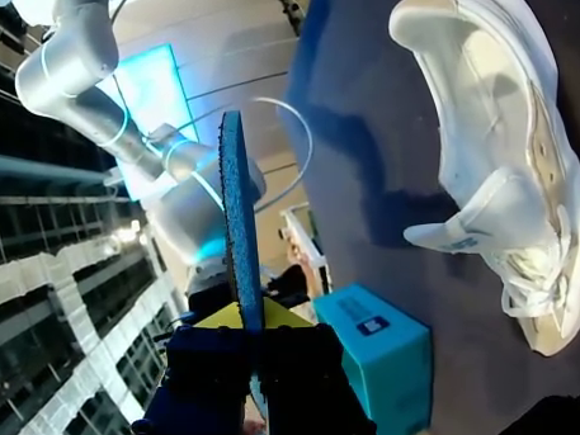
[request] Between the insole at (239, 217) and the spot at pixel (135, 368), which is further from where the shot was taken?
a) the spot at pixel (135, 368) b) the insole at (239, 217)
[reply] a
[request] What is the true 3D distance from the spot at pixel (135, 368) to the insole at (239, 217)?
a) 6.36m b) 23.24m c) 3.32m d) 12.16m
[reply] a
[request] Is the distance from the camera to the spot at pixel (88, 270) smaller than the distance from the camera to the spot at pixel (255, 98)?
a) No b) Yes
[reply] a
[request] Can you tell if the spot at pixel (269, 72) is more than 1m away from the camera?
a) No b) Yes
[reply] b
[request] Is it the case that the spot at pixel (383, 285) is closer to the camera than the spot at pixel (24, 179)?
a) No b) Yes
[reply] b
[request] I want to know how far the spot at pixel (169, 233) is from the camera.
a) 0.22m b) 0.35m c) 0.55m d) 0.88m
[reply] b
